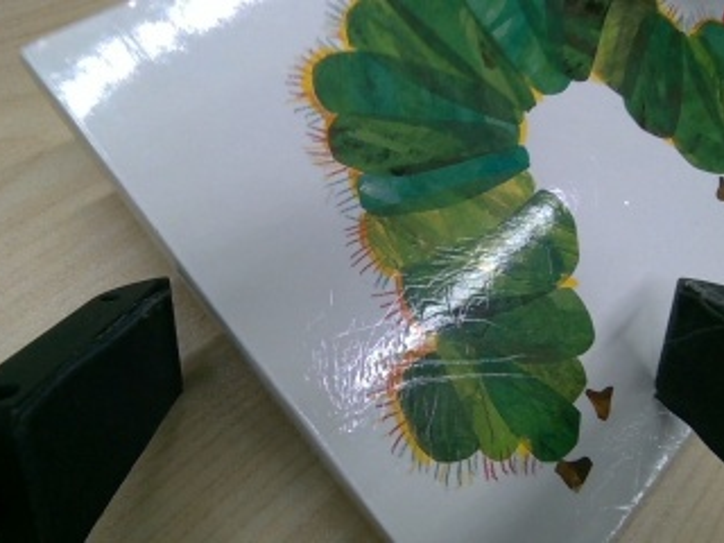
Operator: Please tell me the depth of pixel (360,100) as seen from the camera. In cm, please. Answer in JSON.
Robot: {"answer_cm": 8.4}
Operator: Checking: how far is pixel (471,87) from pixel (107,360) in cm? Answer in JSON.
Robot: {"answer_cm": 7.5}
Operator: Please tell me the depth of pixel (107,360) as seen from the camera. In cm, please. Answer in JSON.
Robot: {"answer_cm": 6.4}
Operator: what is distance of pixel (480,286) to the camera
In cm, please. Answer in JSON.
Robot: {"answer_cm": 8.0}
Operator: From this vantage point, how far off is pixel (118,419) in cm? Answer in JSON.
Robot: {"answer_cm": 6.7}
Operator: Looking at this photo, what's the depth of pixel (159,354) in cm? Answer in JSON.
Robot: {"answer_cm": 7.6}
